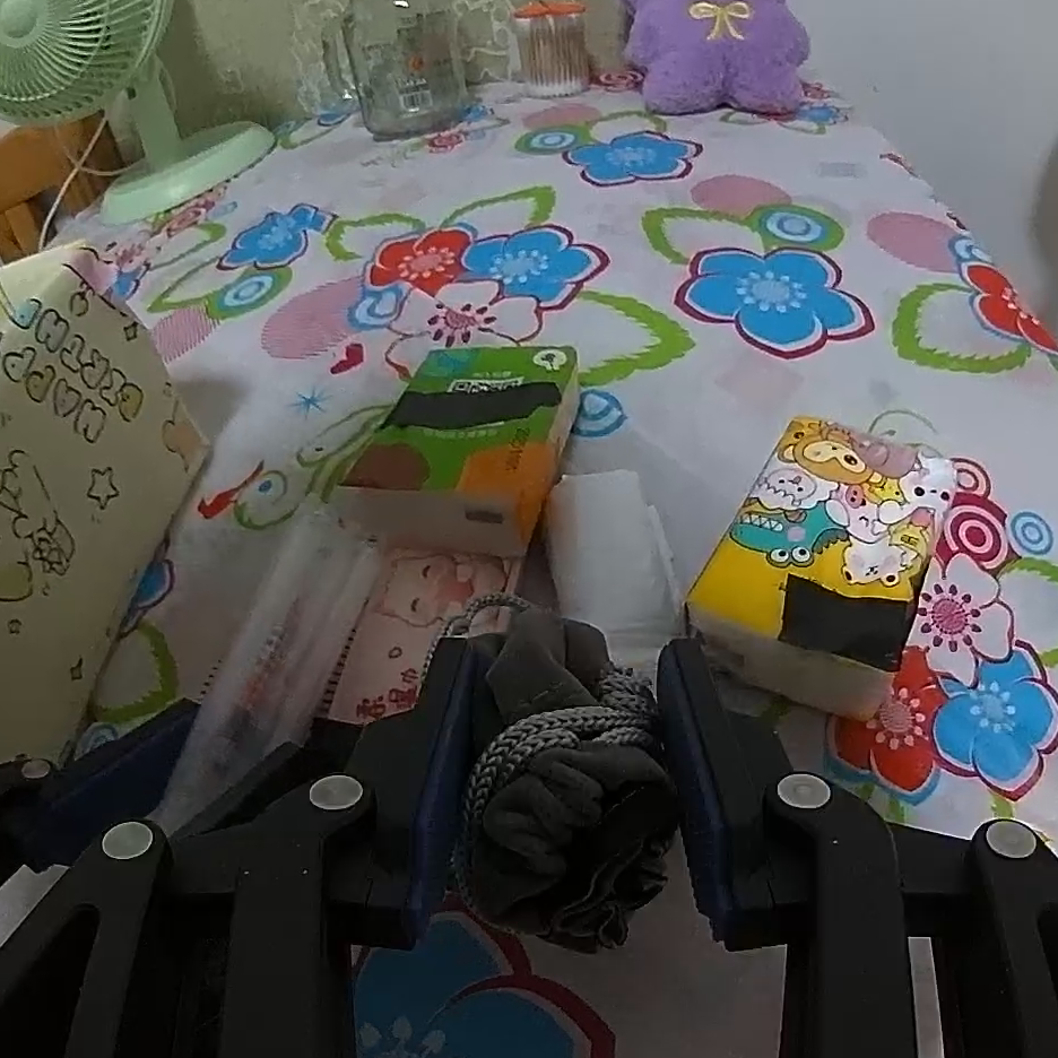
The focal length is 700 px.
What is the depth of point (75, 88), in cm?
35.5
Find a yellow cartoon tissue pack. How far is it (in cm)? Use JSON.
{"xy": [842, 546], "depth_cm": 15.6}
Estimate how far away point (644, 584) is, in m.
0.167
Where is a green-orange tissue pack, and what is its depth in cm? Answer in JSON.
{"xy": [470, 445], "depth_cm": 18.9}
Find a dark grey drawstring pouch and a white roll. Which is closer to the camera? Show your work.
Dark grey drawstring pouch: pixel (560, 794), depth: about 9.0 cm
White roll: pixel (610, 546), depth: about 17.5 cm
Comparison: 9.0 < 17.5
Closer to the camera: dark grey drawstring pouch
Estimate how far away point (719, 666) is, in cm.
16.0
